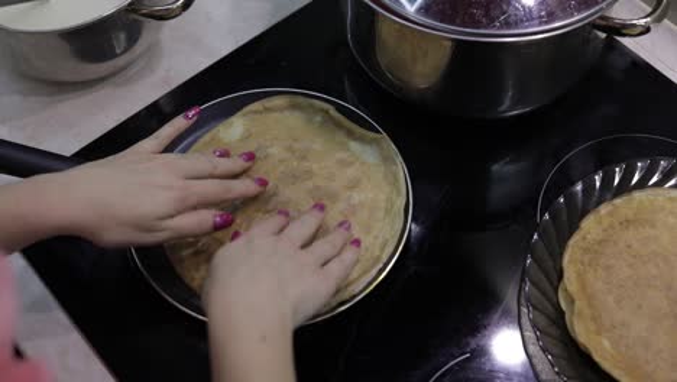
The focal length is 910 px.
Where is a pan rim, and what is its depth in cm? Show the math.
Pixel: (386, 261)
Opposite edges: (167, 298), (404, 162)
Apparent span = √((404 - 167)² + (298 - 162)²) = 273 px
Actual span ≈ 24.5 cm
Distance from the camera = focal length × actual span / apparent span = 910 × 24.5 / 273 = 81.7 cm
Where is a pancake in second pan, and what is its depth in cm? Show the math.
Pixel: (305, 180)
Opposite edges: (193, 151), (404, 188)
Apparent span = √((404 - 193)² + (188 - 151)²) = 214 px
Actual span ≈ 20.4 cm
Distance from the camera = focal length × actual span / apparent span = 910 × 20.4 / 214 = 86.7 cm
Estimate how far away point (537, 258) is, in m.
0.807
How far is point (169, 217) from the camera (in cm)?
76.3
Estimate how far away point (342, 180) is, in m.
0.861
